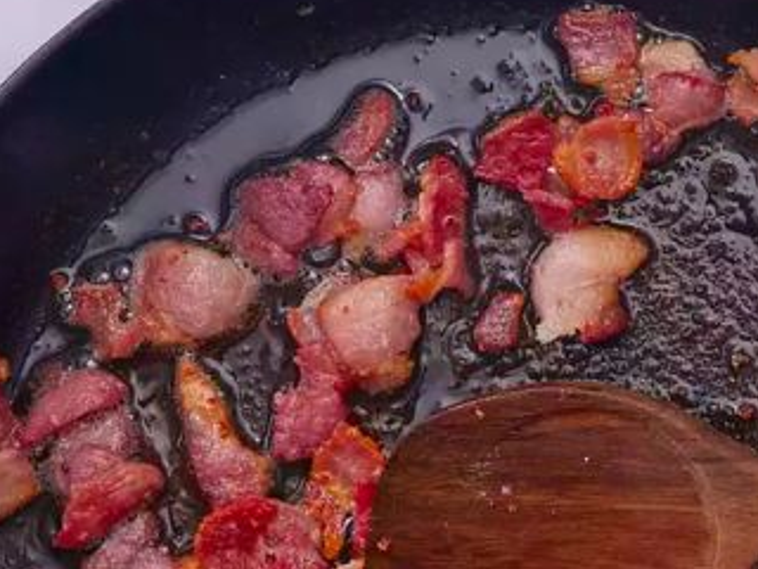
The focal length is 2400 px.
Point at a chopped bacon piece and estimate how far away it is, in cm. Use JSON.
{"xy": [164, 299], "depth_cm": 53.2}
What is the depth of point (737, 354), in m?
0.530
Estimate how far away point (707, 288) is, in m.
0.532
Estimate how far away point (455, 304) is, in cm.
53.0
